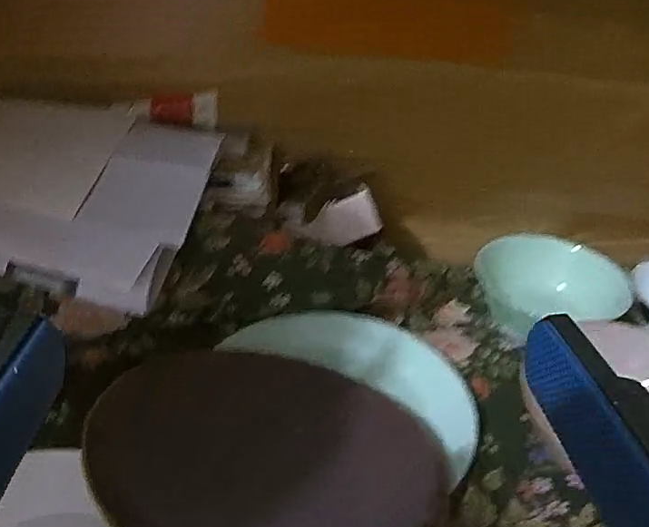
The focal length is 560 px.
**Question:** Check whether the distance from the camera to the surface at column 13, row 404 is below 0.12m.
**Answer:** yep

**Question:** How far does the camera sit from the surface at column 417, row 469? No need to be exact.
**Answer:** Along the camera's viewing axis, the surface at column 417, row 469 is 0.31m out.

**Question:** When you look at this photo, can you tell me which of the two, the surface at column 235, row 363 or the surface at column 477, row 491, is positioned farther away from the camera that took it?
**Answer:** Of the surface at column 235, row 363 and the surface at column 477, row 491, the more distant from the viewpoint is the surface at column 235, row 363.

